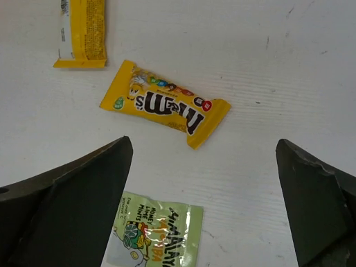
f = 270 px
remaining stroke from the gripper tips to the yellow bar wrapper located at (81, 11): 21.3 cm
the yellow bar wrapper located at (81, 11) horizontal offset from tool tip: left by 15.3 cm
